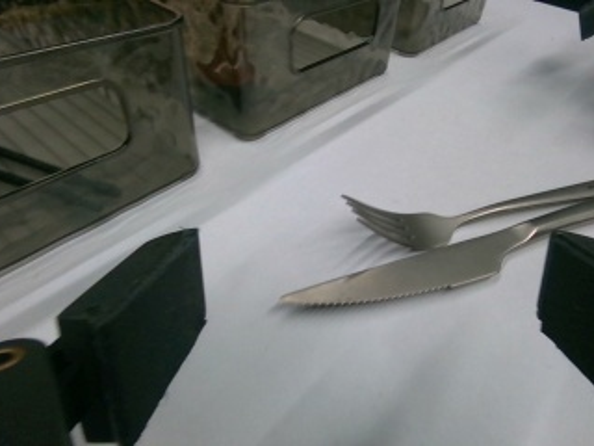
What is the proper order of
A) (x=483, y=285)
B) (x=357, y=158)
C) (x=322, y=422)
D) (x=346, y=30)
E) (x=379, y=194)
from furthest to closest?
(x=346, y=30) → (x=357, y=158) → (x=379, y=194) → (x=483, y=285) → (x=322, y=422)

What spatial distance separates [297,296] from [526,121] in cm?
22.2

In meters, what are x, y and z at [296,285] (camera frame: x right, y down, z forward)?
(0.000, 0.026, 0.172)

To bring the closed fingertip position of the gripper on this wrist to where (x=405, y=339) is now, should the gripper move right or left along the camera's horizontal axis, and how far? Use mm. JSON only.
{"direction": "right", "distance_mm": 22}

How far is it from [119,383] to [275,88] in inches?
7.64

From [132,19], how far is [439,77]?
0.736 feet

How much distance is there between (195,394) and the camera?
0.457 ft

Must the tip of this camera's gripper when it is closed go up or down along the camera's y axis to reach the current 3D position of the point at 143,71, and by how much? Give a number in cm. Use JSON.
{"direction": "up", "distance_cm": 6.9}

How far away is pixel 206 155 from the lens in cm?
23.2

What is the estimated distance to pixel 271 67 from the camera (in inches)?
8.68

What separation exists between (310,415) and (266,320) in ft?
0.131

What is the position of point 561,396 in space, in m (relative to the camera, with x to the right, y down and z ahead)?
(0.097, 0.064, 0.138)

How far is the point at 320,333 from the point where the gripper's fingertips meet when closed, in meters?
0.057

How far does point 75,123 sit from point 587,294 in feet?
0.854

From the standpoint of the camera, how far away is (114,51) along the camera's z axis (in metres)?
0.156

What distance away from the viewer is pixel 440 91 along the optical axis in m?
0.297

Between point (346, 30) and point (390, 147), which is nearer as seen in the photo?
point (390, 147)

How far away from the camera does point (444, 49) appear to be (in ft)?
1.154

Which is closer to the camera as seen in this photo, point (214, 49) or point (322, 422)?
point (322, 422)

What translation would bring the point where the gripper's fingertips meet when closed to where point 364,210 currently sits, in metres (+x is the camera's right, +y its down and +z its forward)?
(0.010, -0.013, 0.071)

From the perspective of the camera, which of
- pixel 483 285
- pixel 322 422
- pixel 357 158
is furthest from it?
pixel 357 158

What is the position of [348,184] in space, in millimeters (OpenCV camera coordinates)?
(28, -21, 219)

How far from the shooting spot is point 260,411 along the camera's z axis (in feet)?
0.444

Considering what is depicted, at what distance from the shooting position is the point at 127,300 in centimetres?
7.0

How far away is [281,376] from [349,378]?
0.025 metres

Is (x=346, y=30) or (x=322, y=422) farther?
(x=346, y=30)

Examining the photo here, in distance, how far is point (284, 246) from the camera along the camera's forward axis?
18.7 centimetres
